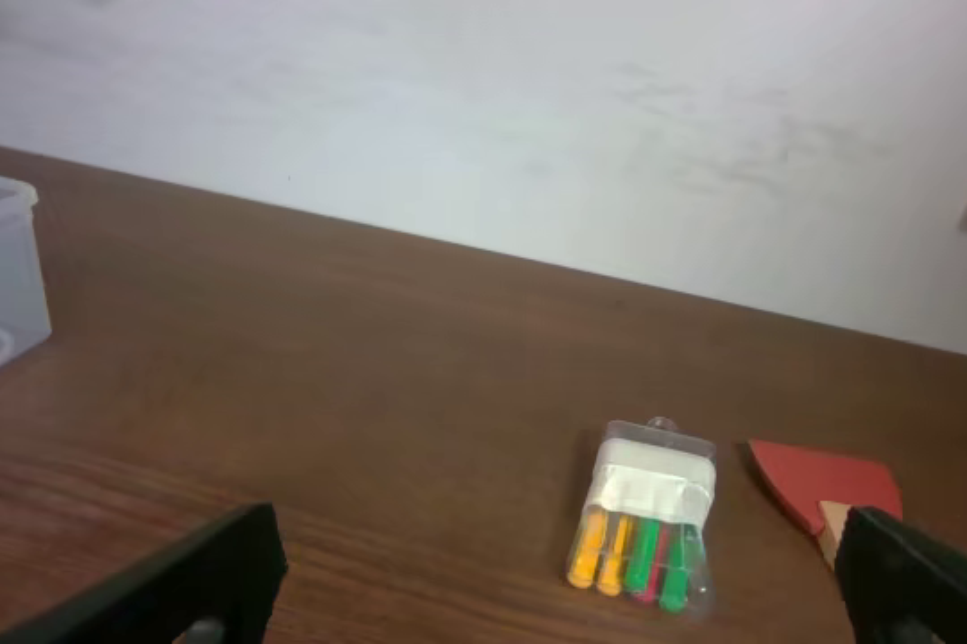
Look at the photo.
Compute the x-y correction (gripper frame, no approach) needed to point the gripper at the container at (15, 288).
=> left by 0.320m, down by 0.054m
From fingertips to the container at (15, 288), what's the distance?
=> 0.406m
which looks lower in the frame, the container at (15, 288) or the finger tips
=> the finger tips
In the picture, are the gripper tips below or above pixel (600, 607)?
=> above
